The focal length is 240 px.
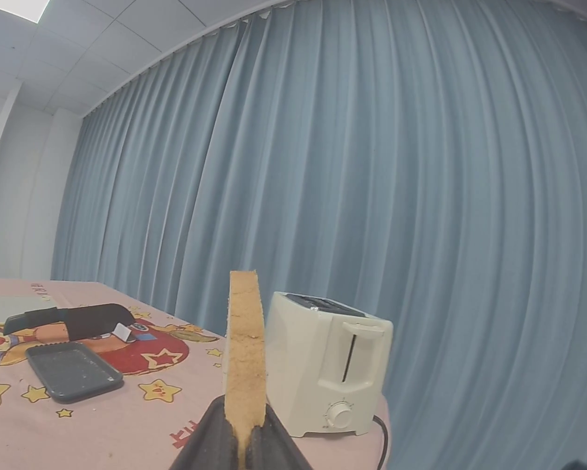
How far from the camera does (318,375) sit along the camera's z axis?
0.832 ft

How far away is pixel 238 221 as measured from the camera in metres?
1.23

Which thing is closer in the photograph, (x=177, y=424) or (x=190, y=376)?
(x=177, y=424)

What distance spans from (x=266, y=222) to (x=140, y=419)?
3.246 feet

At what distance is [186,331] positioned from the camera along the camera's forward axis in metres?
0.54

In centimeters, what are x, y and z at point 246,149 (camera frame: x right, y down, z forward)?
(-24.1, -46.8, 128.4)

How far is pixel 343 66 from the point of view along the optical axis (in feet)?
3.85

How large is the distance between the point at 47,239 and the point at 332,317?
4.09m

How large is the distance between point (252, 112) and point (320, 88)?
1.286 feet

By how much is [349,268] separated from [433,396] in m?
0.61

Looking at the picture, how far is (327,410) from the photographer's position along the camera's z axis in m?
0.24

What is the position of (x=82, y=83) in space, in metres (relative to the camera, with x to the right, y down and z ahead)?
(-2.446, -2.049, 2.085)

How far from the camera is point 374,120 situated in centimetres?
107.3

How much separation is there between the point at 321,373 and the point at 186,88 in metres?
2.07

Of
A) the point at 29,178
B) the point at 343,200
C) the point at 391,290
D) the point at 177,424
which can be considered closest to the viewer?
the point at 177,424

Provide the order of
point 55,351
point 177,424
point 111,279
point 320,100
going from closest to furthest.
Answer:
1. point 177,424
2. point 55,351
3. point 320,100
4. point 111,279

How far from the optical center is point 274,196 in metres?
1.16

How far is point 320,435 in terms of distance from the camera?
0.25 meters

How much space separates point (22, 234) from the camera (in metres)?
2.11

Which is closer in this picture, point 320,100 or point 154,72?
point 320,100

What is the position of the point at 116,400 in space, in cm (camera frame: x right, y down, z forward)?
(-21.1, 20.0, 20.0)

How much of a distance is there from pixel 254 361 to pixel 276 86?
58.26 inches

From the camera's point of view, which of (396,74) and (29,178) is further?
(29,178)
